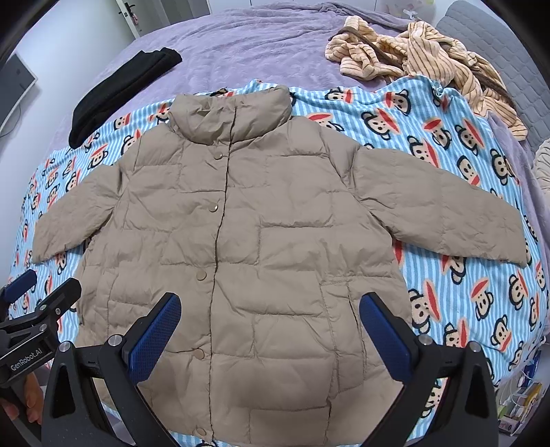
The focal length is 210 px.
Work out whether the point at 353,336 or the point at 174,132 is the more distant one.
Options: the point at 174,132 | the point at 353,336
the point at 174,132
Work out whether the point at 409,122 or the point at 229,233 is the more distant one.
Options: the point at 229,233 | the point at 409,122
the point at 409,122
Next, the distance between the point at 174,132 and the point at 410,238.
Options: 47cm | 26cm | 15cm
47cm
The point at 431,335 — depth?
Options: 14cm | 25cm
25cm
